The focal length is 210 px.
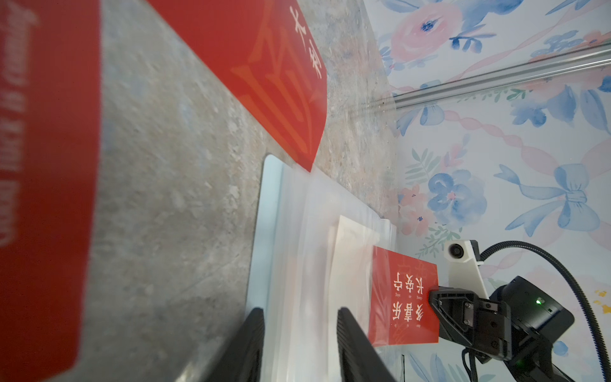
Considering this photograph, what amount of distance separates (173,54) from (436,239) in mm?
714

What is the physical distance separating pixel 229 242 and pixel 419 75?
0.66m

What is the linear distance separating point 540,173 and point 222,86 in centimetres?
74.4

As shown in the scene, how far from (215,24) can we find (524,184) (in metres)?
0.74

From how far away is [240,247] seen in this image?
9.1 centimetres

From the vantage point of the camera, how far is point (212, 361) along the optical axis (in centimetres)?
7.8

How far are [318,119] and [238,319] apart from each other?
12.1 cm

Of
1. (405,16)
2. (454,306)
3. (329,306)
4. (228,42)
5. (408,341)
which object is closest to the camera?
(228,42)

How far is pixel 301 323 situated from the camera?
0.366 ft

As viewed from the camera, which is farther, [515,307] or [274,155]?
[515,307]

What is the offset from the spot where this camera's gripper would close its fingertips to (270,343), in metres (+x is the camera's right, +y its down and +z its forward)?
(-0.015, 0.016, 0.006)

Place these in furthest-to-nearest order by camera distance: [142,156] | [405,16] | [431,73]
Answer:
[431,73] > [405,16] > [142,156]

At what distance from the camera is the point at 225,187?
0.279 feet

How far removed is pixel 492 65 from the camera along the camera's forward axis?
0.52 m

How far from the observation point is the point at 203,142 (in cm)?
7.7

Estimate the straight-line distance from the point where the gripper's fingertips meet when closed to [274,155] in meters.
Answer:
0.07

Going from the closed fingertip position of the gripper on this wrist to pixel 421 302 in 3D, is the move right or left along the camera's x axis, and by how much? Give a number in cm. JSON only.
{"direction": "right", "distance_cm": 15.5}

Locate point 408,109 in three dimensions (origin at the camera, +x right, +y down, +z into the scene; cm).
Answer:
(33.2, -24.8, 66.1)

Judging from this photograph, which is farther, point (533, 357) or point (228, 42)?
point (533, 357)

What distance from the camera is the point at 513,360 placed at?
31.6 centimetres

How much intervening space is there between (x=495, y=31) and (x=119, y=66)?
2.047ft

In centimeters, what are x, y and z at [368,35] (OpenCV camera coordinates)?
(10.2, -22.4, 32.0)

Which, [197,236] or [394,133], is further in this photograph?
[394,133]

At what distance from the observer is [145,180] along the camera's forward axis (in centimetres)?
6.1

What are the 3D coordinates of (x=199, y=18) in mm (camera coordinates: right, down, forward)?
(-35, -57, 74)

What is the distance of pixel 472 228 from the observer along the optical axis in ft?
1.88

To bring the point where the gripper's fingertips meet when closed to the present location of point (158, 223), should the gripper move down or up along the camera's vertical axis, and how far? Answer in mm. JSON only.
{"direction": "up", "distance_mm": 42}
